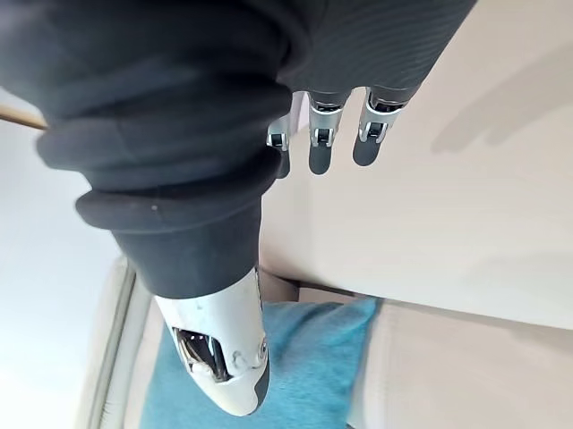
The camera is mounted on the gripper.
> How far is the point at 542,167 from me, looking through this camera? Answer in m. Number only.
0.17
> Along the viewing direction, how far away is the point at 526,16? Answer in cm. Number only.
16
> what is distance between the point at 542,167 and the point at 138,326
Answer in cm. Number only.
76
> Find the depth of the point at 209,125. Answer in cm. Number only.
4
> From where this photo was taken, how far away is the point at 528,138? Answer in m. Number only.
0.17
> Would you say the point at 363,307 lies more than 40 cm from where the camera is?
no
